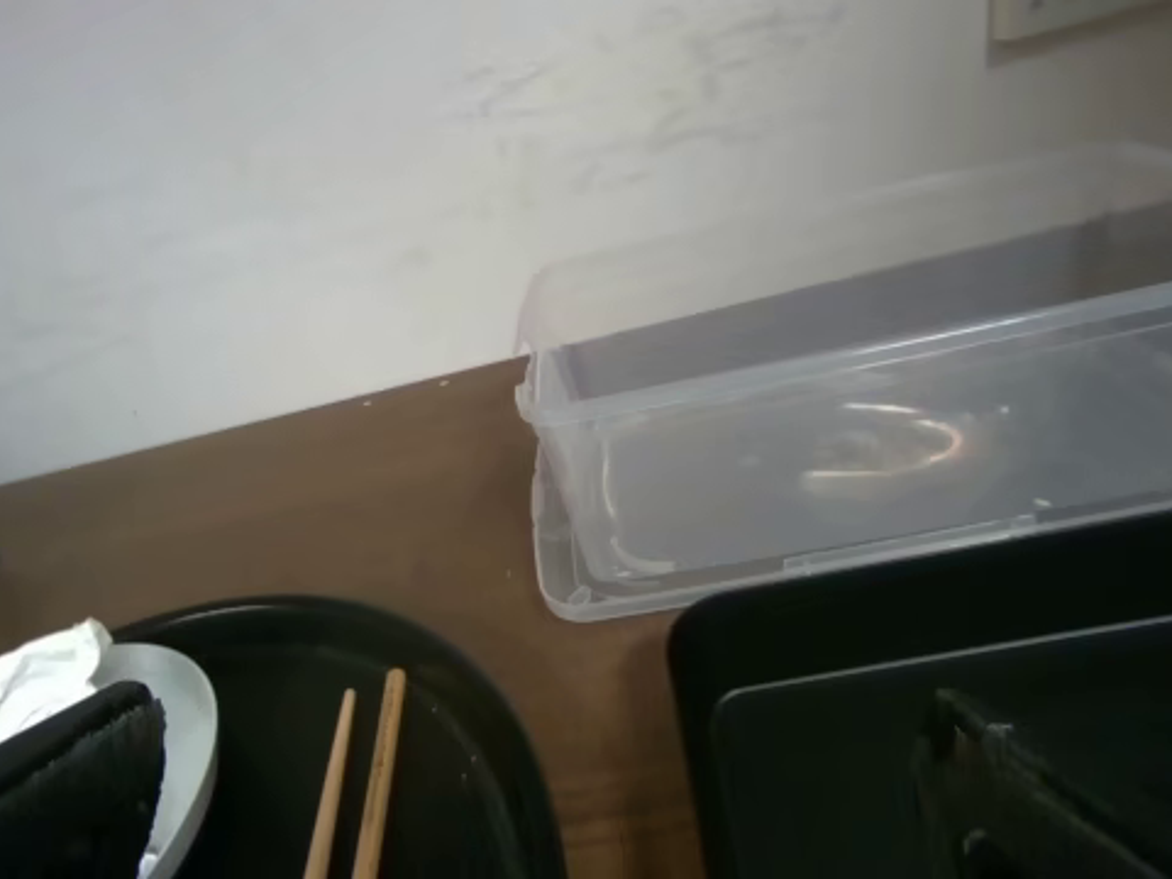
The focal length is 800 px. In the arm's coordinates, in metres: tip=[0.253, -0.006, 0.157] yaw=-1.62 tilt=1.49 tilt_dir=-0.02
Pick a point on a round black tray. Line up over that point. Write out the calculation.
Round black tray: pixel (282, 648)
Where the gripper would land: below the image
Offset right in the image ≈ -0.170 m
Offset up in the image ≈ 0.215 m
Image right, in the arm's axes = (cos(yaw), sin(yaw)) = (cos(-1.62), sin(-1.62)) = (-0.049, -0.999)
Image up, in the arm's axes = (-sin(yaw), cos(yaw)) = (0.999, -0.049)
Move = offset right × image right + offset up × image up = -0.170 × (-0.049, -0.999) + 0.215 × (0.999, -0.049) = (0.223, 0.159) m
Target = tip + move = (0.253, -0.006) + (0.223, 0.159) = (0.476, 0.153) m
Length of the move = √(0.223² + 0.159²) = 0.274 m
Lined up to begin with (within 0.02 m)? 0.274 ≥ 0.02, so no
